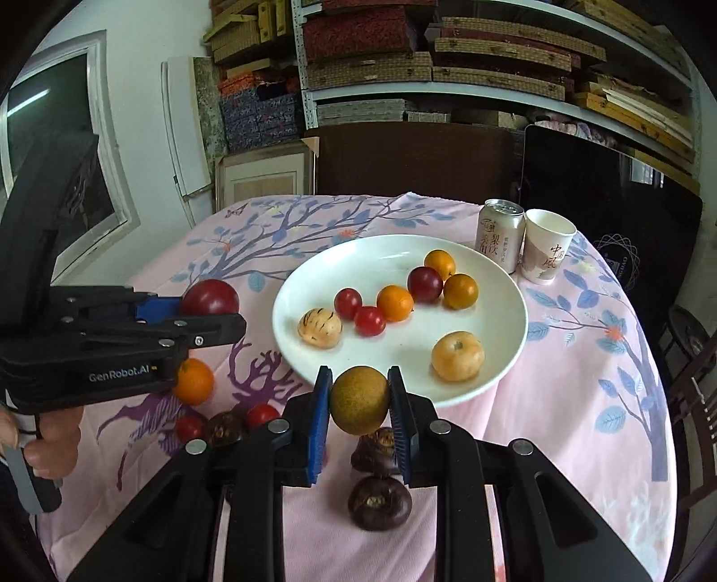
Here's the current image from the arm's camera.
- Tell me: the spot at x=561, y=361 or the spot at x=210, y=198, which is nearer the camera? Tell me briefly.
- Pretty sure it's the spot at x=561, y=361.
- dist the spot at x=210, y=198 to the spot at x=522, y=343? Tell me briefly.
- Somewhere around 165.8 cm.
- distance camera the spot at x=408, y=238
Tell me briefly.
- 36.2 cm from the camera.
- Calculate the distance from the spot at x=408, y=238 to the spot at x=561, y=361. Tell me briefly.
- approx 24.5 cm
